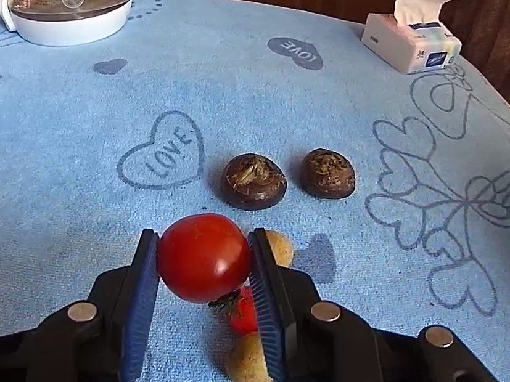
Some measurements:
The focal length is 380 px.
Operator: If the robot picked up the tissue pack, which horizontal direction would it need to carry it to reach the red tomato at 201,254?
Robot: left
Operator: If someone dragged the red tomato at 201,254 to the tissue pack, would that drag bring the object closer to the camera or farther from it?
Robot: farther
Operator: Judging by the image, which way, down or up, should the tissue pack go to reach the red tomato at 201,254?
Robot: down
